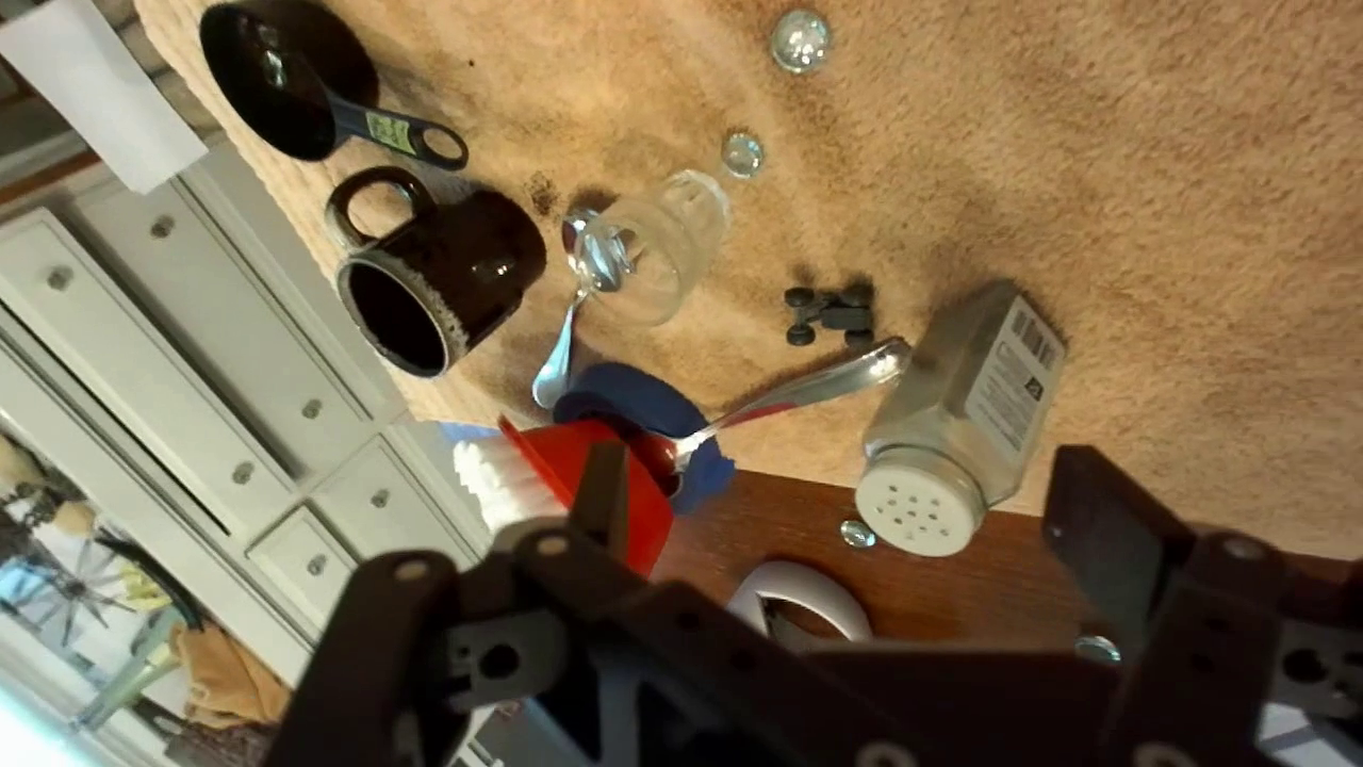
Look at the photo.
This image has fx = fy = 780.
estimated width of the brown mug at (458, 271):
10.4 centimetres
the brown mug at (458, 271) camera range:
38.7 centimetres
